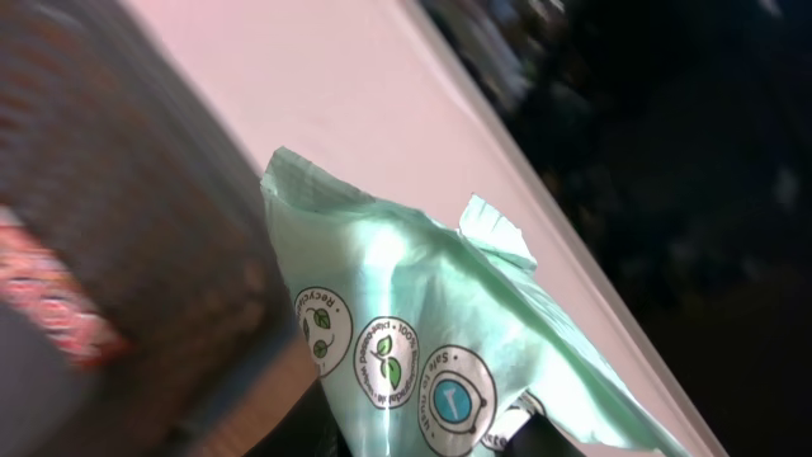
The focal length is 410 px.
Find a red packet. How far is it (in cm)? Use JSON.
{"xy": [52, 298], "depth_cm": 34.7}
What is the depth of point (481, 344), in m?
0.070
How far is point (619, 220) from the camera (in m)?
0.650
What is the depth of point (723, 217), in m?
0.614
